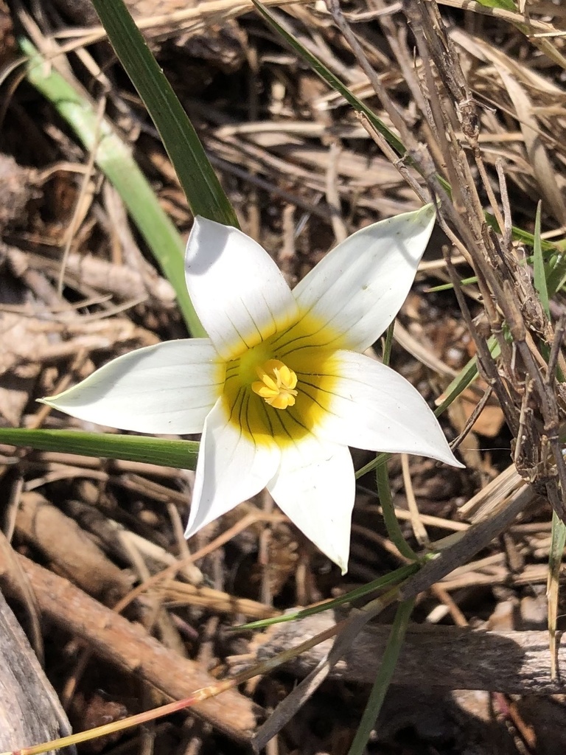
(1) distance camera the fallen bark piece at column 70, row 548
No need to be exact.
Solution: approx. 13 centimetres
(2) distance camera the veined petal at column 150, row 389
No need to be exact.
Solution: approx. 10 centimetres
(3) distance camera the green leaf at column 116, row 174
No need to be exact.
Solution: approx. 14 centimetres
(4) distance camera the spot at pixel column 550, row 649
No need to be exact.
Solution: approx. 11 centimetres
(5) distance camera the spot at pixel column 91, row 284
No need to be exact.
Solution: approx. 14 centimetres
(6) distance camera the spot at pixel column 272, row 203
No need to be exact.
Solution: approx. 15 centimetres
